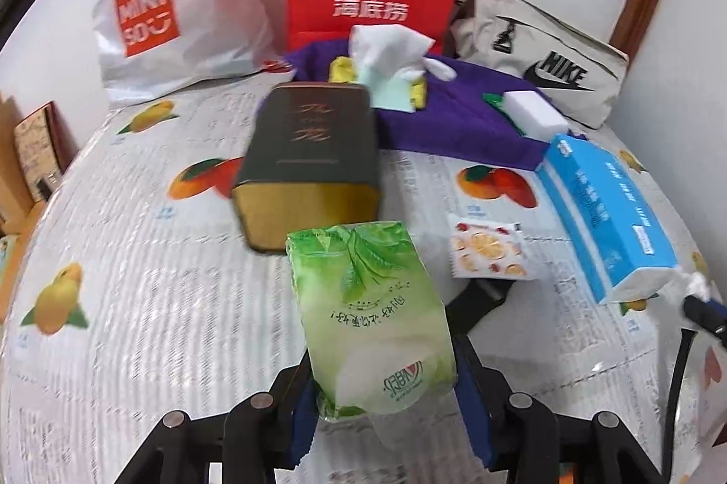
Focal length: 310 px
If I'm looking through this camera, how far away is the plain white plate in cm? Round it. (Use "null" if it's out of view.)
null
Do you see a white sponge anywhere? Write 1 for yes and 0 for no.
1
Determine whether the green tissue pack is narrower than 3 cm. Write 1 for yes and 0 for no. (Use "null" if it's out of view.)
0
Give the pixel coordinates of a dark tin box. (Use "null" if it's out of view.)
x=310, y=157
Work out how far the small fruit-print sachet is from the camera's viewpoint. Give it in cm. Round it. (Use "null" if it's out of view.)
The small fruit-print sachet sits about 21 cm away.
